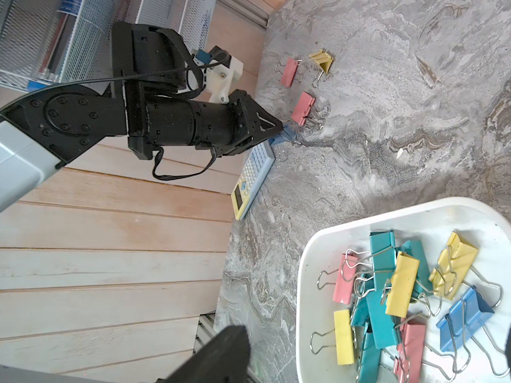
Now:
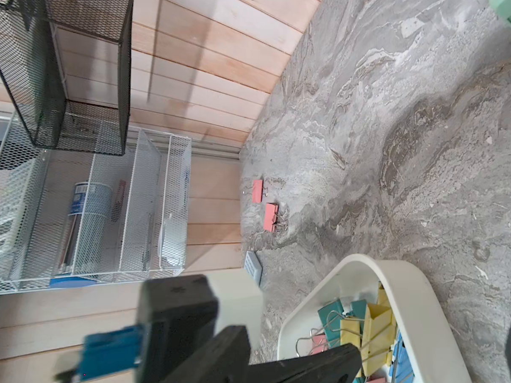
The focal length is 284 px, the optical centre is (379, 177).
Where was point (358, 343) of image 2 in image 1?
[412, 282]
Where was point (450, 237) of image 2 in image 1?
out of view
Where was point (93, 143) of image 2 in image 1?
out of view
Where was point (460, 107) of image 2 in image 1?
out of view
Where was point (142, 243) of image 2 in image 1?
hidden
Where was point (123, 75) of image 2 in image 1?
out of view
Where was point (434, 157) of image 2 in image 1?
out of view
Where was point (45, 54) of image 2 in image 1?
out of view
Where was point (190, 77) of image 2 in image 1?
out of view
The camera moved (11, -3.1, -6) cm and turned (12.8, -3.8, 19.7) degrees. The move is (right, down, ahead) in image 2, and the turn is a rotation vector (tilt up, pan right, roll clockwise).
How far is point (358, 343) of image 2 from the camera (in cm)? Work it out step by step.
Match in image 1: (412, 282)
Lens distortion: small, but non-square pixels can throw off triangulation
Depth ≈ 29.5 cm
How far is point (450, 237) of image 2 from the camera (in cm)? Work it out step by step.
Match in image 1: out of view, so can't triangulate
Depth ≈ 25.6 cm
